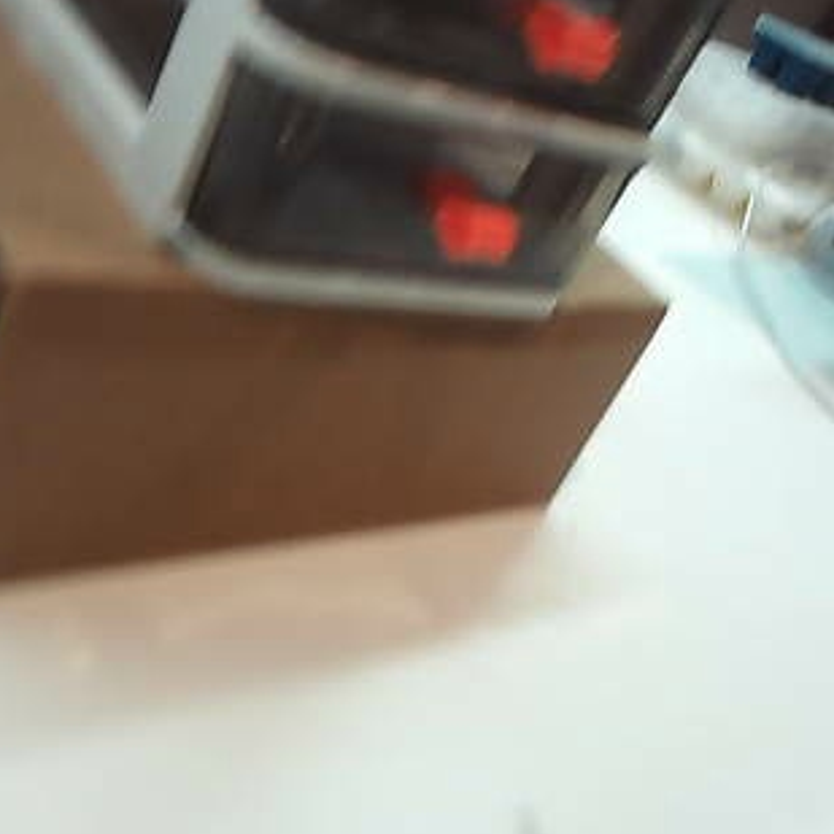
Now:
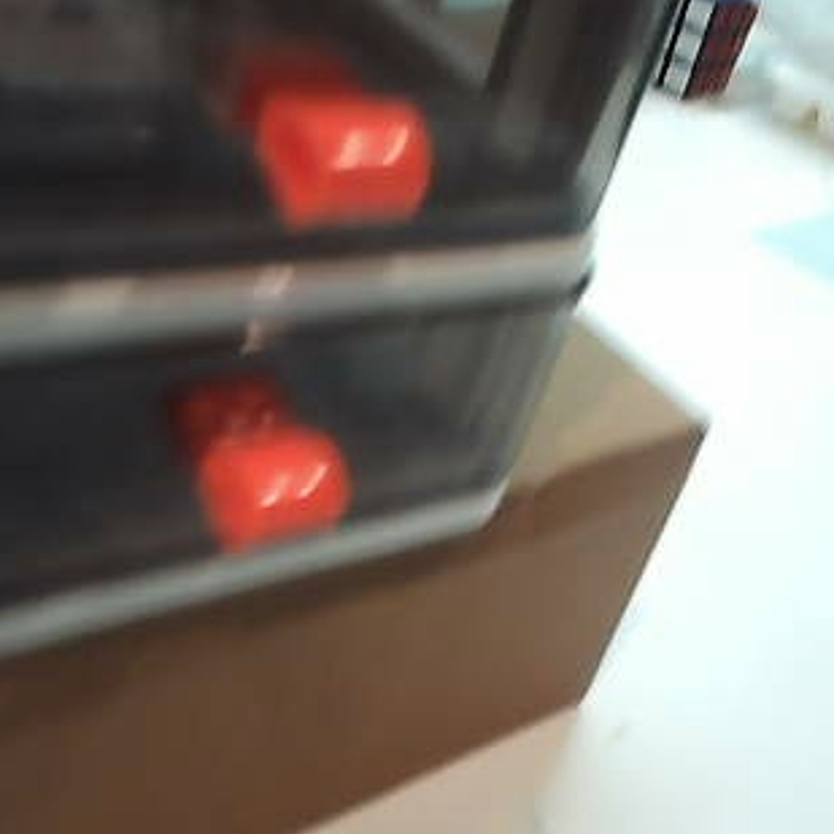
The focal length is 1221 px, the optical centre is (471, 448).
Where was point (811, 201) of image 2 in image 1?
[703, 244]
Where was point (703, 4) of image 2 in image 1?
hidden
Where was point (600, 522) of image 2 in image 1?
[597, 356]
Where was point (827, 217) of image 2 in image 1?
[715, 258]
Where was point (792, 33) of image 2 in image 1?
[701, 112]
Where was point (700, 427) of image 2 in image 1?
[661, 308]
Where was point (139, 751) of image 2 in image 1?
[324, 414]
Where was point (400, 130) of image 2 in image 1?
[600, 34]
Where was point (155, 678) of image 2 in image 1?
[352, 362]
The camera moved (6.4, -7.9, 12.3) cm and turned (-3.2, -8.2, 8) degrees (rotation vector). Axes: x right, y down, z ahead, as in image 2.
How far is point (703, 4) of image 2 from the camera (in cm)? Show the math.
In image 1: hidden, so can't triangulate
Estimated depth ≈ 72.4 cm
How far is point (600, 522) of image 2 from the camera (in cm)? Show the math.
In image 1: (597, 356)
Lens distortion: small
Corrected for the turn = (597, 356) rotated by (3.2, 8.2, -8) degrees = (759, 254)
Shift in y = 254 - 522 = -268 px
Pixels from centre = 254 - 448 = -194 px
Depth = (focal length · move down - pixels from centre · move ahead) / shift = (1221 · (-7.9) - (-194) · 12.3) / (-268) = (-9645.9 - (-2386.2)) / (-268) = -7259.7 / (-268) = 27.1 cm
